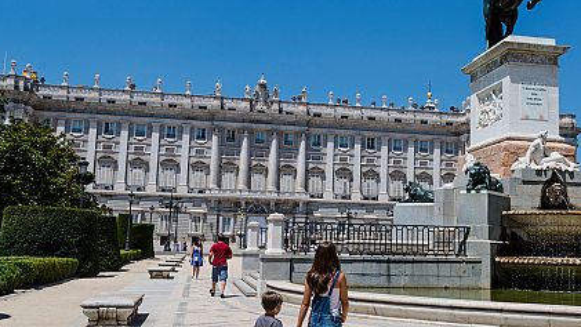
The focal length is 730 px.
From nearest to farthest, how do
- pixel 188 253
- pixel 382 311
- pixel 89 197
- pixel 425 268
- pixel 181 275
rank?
pixel 382 311, pixel 425 268, pixel 181 275, pixel 89 197, pixel 188 253

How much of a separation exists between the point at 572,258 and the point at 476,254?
196 centimetres

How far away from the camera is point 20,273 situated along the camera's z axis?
62.5 ft

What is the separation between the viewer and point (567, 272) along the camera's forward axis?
14.3 m

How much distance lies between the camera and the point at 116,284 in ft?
74.1

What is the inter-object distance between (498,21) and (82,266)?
16.5 meters

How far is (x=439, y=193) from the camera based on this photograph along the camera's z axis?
17.5 metres

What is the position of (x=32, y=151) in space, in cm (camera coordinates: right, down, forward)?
(-1122, -55, 3299)

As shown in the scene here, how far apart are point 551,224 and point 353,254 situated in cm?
430

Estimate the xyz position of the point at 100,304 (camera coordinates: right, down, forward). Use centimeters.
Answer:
(-297, 221, 1175)

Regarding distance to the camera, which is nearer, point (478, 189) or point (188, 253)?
point (478, 189)

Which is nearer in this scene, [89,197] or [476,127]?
[476,127]

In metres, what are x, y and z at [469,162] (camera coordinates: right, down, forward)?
(4.26, -0.03, 17.08)

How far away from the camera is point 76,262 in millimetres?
25329

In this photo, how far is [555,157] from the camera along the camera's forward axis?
53.7 feet

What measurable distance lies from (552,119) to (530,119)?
0.60 metres

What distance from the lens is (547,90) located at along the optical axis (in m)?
17.4

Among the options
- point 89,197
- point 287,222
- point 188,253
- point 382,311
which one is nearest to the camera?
point 382,311

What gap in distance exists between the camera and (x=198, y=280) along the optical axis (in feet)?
85.0

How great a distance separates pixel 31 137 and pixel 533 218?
31.5 metres

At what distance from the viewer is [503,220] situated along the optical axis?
15.8 m

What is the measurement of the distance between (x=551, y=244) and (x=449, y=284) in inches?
92.9

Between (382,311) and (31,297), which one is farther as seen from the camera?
(31,297)
